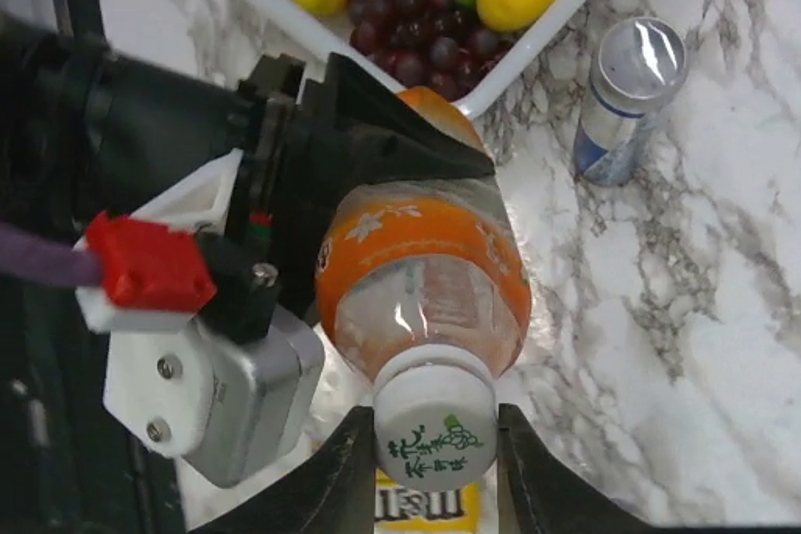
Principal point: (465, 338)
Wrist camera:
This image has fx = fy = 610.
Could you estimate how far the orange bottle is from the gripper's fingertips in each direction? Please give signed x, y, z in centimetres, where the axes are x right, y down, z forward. (-0.6, -3.6, 1.9)
